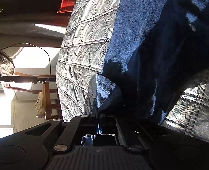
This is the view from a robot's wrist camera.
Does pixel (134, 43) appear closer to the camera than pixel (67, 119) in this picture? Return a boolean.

True

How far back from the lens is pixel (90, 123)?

From where the picture was taken, pixel (90, 123) is about 97 millimetres away.

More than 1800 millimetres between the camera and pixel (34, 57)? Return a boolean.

False

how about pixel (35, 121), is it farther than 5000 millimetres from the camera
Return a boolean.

False

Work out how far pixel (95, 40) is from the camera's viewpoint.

The estimated depth of pixel (95, 40) from the camera is 226 millimetres.

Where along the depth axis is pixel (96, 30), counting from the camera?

Seen from the camera, pixel (96, 30) lies at a depth of 215 millimetres.

